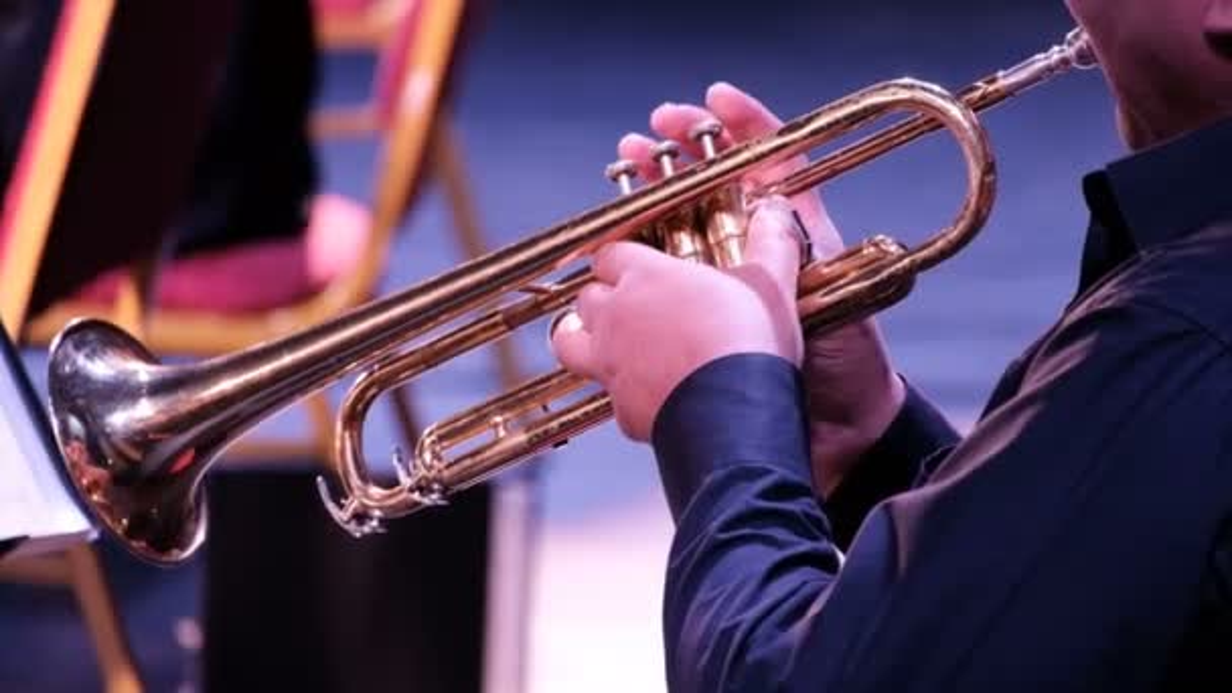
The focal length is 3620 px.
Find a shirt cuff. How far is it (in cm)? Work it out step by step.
Position in the image: (732, 424)
Opposite edges: (659, 460), (803, 386)
Size in the image = √((803 - 659)² + (460 - 386)²) = 162 px
Real size ≈ 7.1 cm
Distance from the camera = focal length · real size / size in the image = 3620 · 7.1 / 162 = 158.7 cm
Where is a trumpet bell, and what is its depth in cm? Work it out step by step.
Position in the image: (126, 440)
Opposite edges: (75, 321), (177, 562)
Size in the image = √((177 - 75)² + (562 - 321)²) = 262 px
Real size ≈ 13.3 cm
Distance from the camera = focal length · real size / size in the image = 3620 · 13.3 / 262 = 183.8 cm
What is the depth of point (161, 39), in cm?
250.2
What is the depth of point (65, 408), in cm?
183.6
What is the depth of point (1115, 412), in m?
1.488
